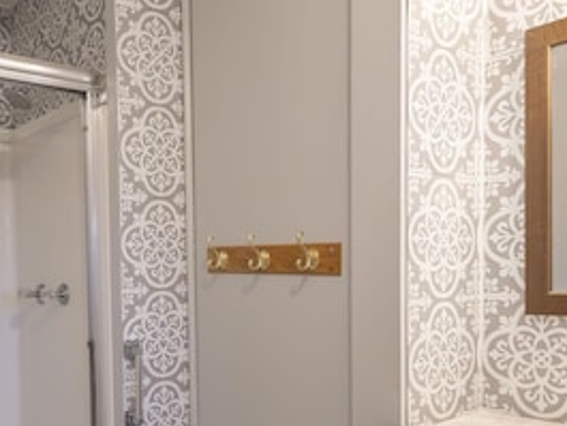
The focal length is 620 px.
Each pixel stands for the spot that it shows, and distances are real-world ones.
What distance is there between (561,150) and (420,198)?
0.34 m

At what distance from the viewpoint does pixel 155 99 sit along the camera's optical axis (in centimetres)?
213

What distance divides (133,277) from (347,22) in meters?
0.98

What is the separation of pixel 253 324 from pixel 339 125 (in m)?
0.65

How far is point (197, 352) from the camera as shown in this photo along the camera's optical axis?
2116 millimetres

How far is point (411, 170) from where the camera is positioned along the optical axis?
157 cm

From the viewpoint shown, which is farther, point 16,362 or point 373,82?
point 16,362

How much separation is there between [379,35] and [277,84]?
15.2 inches

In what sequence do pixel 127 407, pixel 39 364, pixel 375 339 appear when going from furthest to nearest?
1. pixel 39 364
2. pixel 127 407
3. pixel 375 339

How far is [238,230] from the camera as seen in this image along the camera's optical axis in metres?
2.00

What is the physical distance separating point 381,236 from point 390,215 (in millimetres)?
55

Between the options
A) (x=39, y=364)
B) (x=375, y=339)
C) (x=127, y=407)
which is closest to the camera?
(x=375, y=339)

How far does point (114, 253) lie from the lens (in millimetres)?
1994

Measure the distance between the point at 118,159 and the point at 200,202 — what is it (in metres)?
0.31

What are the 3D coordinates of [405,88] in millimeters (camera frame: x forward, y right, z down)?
(1579, 271, -279)

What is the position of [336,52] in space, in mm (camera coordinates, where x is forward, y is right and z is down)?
(1773, 126, -414)

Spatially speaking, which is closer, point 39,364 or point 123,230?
point 123,230

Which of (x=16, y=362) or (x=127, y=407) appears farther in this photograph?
(x=16, y=362)

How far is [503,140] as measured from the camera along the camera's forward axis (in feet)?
5.66

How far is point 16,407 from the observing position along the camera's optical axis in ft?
8.83

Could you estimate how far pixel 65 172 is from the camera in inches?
91.6

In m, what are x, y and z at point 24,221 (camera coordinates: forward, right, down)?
(2.77, -1.21, 0.04)

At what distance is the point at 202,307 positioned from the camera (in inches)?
83.0
